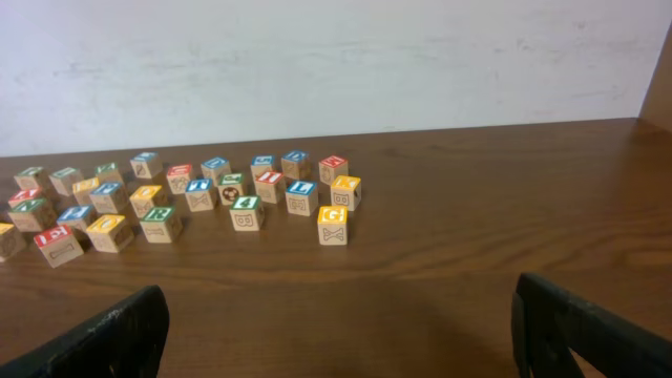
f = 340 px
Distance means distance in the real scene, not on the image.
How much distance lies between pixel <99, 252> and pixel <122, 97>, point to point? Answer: ~32.0 centimetres
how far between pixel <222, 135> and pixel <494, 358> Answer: ~53.7 centimetres
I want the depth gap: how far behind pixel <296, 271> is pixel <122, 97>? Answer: ~24.6 centimetres
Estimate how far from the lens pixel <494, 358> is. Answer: ~24.6 centimetres
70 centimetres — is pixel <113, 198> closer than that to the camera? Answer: yep
